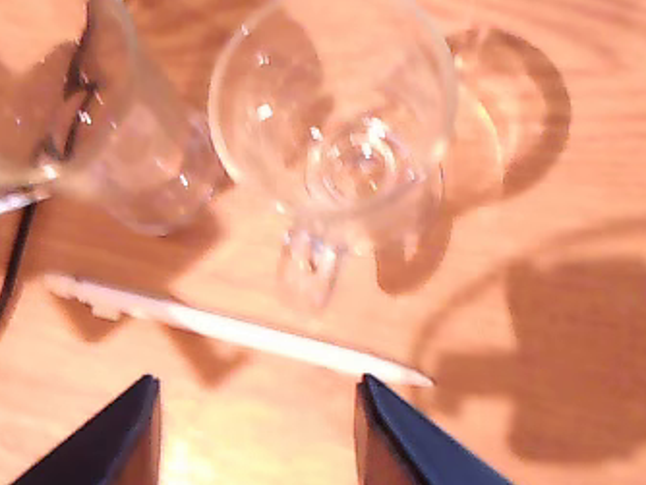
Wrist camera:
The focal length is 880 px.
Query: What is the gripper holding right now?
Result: Nothing, it's open and empty
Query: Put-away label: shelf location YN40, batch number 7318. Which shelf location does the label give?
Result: The label gives shelf location YN40.
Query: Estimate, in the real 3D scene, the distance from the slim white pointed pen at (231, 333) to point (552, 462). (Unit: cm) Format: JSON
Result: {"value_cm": 11.9}
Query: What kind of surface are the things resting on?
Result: A wooden tabletop
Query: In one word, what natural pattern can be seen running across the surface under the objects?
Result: Grain
